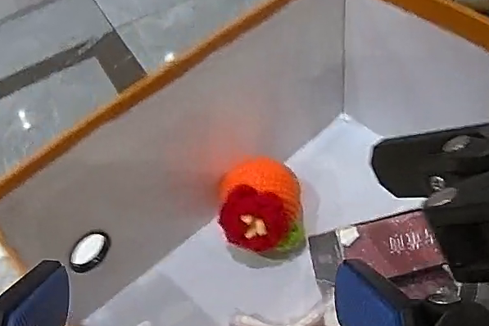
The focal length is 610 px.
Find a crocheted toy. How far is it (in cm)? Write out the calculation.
Location: (260, 215)
Endpoints: (256, 158), (263, 252)
Apparent span = √((263 − 256)² + (252 − 158)²) = 94 px
Real span ≈ 4.7 cm
Depth = focal length × real span / apparent span = 610 × 4.7 / 94 = 30.5 cm
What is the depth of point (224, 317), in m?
0.29
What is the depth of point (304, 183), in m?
0.35
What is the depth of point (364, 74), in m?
0.34
